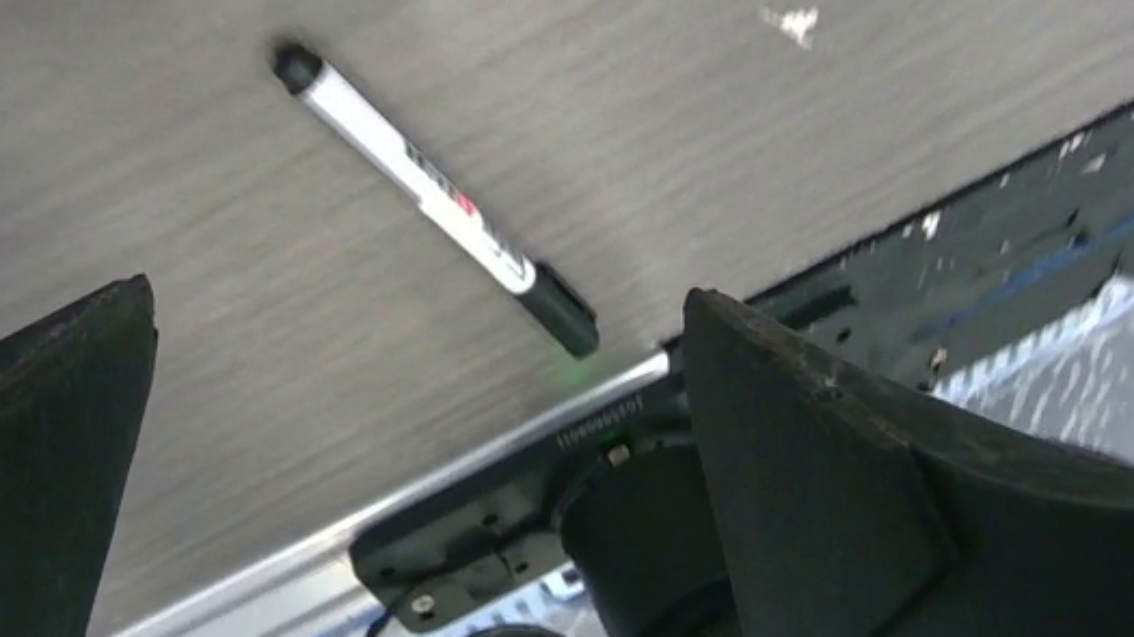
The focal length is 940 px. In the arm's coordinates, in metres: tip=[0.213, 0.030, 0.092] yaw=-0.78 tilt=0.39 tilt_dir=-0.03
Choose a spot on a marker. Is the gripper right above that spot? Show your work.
Marker: at (307, 76)
Where the gripper would land: (323, 90)
Gap right in the image: about -0.003 m
Gap up in the image: about 0.003 m
Image right, in the arm's axes = (cos(yaw), sin(yaw)) = (cos(-0.78), sin(-0.78)) = (0.711, -0.703)
Image up, in the arm's axes = (-sin(yaw), cos(yaw)) = (0.703, 0.711)
Move = gap right * image right + gap up * image up = -0.003 * (0.711, -0.703) + 0.003 * (0.703, 0.711) = (0.000, 0.004) m
Goal = tip + move = (0.213, 0.030) + (0.000, 0.004) = (0.213, 0.034) m
Length of the move = sqrt(0.000^2 + 0.004^2) = 0.004 m
Lined up (within 0.02 m)? 0.004 < 0.02, so yes
